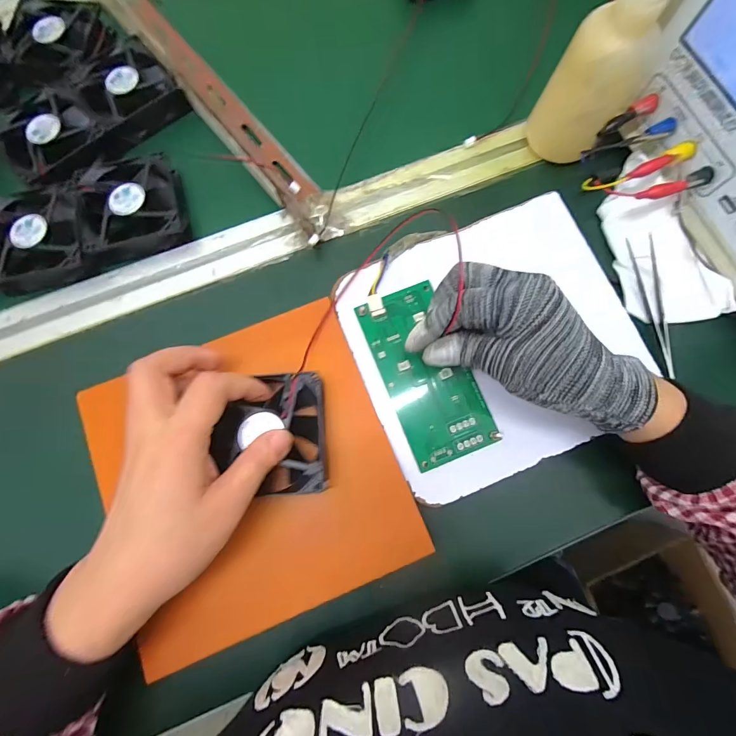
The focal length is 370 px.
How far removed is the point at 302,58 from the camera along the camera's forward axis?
47.0 centimetres

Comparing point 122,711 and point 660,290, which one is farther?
point 660,290

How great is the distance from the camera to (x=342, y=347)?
287 millimetres

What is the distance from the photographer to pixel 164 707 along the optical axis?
0.26 m

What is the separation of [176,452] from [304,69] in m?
0.51

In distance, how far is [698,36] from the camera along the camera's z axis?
0.26 meters

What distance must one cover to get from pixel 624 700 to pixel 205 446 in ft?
0.77

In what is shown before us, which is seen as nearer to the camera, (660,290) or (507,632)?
(507,632)

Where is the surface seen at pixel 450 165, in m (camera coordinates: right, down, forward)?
(0.076, -0.187, 0.342)

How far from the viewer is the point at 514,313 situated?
0.21 m

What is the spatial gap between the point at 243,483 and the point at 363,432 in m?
0.09

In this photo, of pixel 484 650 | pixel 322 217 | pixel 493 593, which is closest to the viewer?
pixel 484 650

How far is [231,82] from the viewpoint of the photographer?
0.44m

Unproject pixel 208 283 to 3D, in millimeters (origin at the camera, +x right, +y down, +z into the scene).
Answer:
(-136, -72, 316)

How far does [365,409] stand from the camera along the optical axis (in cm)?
27.9

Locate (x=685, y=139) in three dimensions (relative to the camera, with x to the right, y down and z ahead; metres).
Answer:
(0.250, -0.180, 0.292)

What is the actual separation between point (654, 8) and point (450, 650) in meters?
0.41

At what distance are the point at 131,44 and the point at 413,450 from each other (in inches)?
17.87

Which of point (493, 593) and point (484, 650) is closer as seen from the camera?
point (484, 650)

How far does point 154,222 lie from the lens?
1.027ft

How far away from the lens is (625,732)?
0.511 feet

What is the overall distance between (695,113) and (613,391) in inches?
9.40

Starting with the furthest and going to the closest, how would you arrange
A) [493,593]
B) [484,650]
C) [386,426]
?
[386,426]
[493,593]
[484,650]
